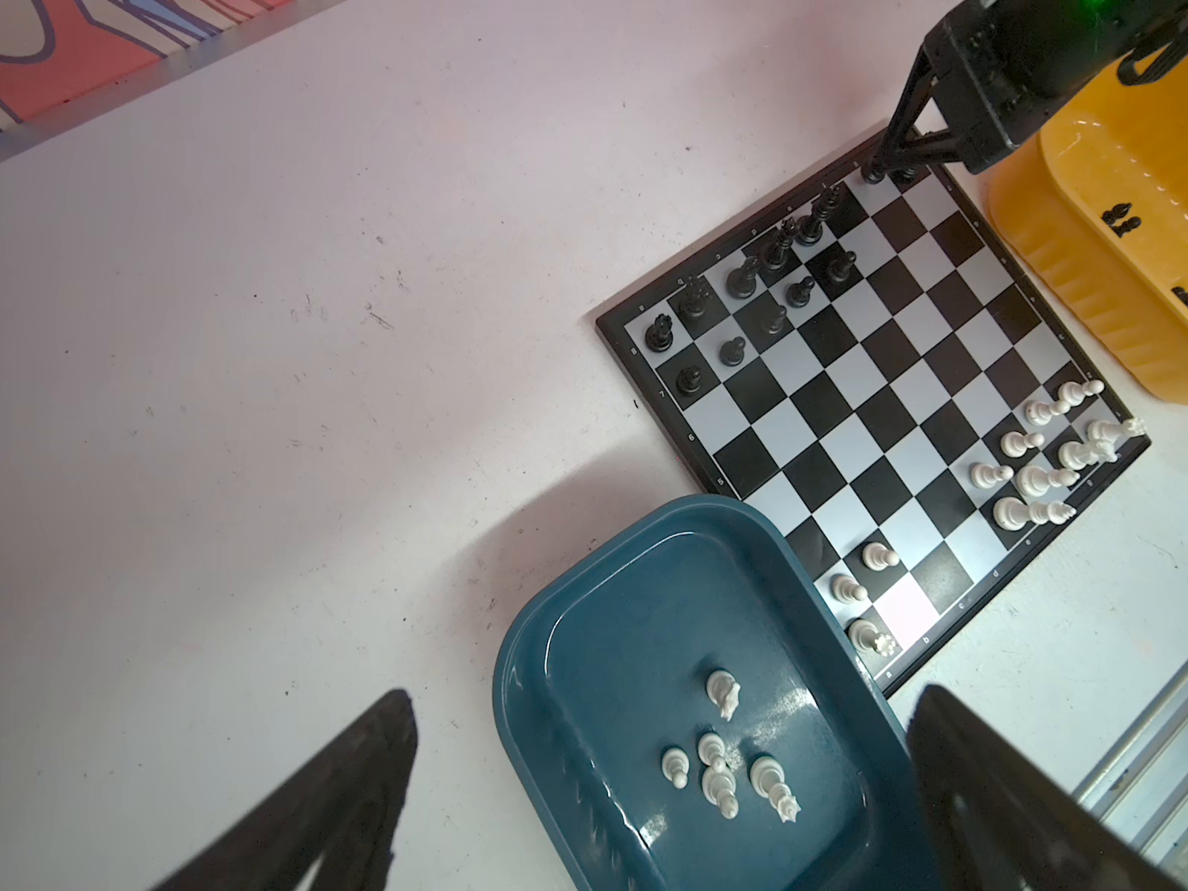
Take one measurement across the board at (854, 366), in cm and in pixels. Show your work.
Physical size ≈ 28.6 cm
Endpoints: (742, 218), (1013, 577)
Apparent size = √((1013 - 742)² + (577 - 218)²) = 450 px
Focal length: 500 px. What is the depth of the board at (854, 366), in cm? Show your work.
Distance = focal length × physical size / apparent size = 500 × 28.6 / 450 = 31.8 cm
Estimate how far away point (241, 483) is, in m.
0.299
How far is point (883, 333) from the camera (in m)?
0.342
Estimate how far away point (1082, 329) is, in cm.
37.8
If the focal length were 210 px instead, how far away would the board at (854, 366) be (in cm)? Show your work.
Distance = focal length × physical size / apparent size = 210 × 28.6 / 450 = 13.3 cm
